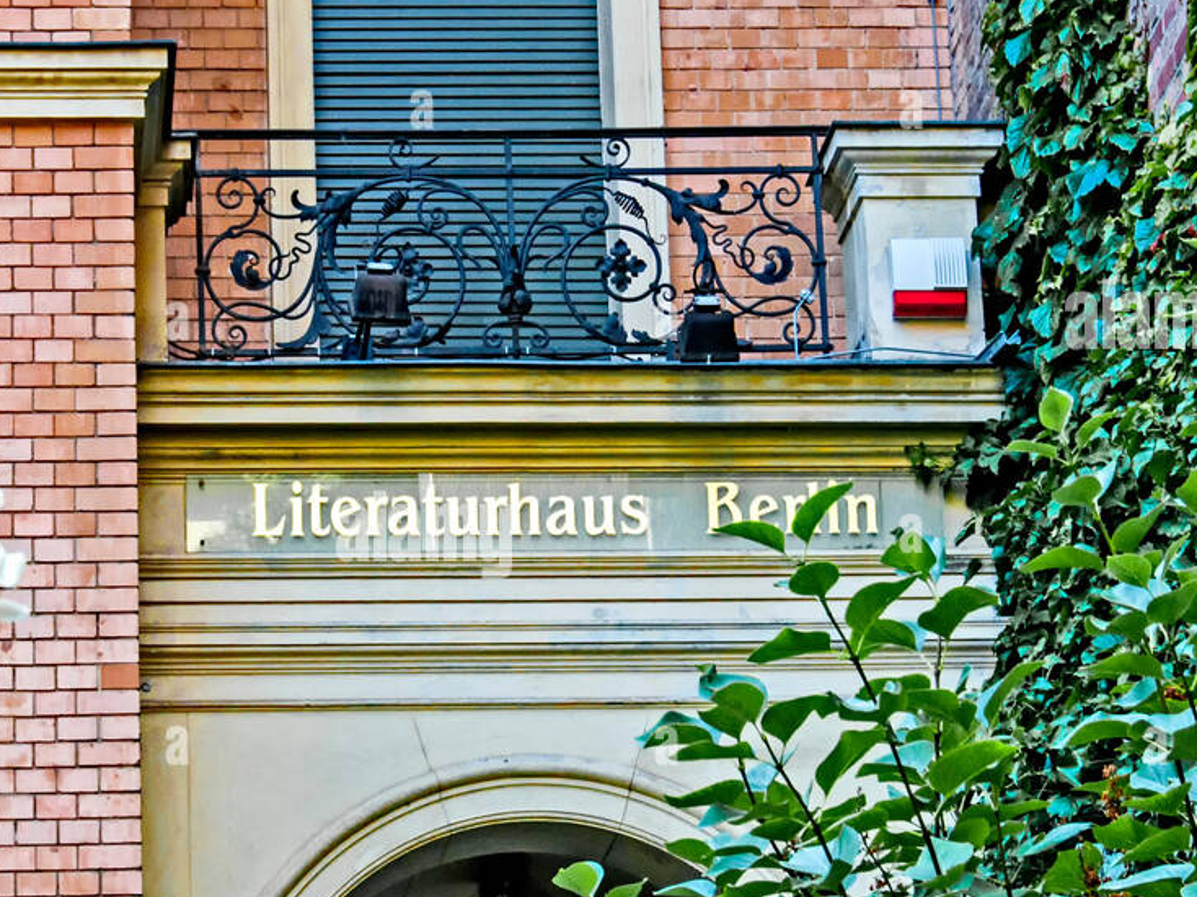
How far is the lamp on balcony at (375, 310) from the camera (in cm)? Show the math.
Endpoints: (366, 266), (370, 357)
True span ≈ 33.2 cm
Span in pixels = √((370 - 366)² + (357 - 266)²) = 91 px
Focal length ≈ 2730 px
Distance from the camera = focal length × true span / span in pixels = 2730 × 33.2 / 91 = 996.0 cm
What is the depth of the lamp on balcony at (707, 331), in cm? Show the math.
Endpoints: (707, 293), (707, 362)
True span ≈ 25.3 cm
Span in pixels = 362 - 293 = 69 px
Distance from the camera = focal length × true span / span in pixels = 2730 × 25.3 / 69 = 1001.0 cm
